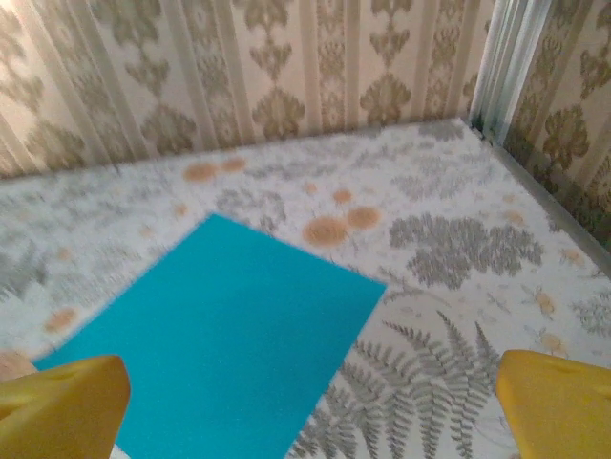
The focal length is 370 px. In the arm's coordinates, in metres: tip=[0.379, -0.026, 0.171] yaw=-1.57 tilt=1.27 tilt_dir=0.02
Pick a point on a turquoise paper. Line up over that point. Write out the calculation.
Turquoise paper: pixel (220, 336)
Spot straight below the gripper: below the picture
Gap right in the picture ≈ -0.080 m
Gap up in the picture ≈ 0.111 m
Picture right, in the arm's axes = (cos(yaw), sin(yaw)) = (cos(-1.57), sin(-1.57)) = (0.001, -1.000)
Picture up, in the arm's axes = (-sin(yaw), cos(yaw)) = (1.000, 0.001)
Move = gap right × picture right + gap up × picture up = -0.080 × (0.001, -1.000) + 0.111 × (1.000, 0.001) = (0.111, 0.080) m
Goal = tip + move = (0.379, -0.026) + (0.111, 0.080) = (0.490, 0.054) m
Length of the move = √(0.111² + 0.080²) = 0.137 m
Already lined up (within 0.02 m)? 0.137 ≥ 0.02, so no
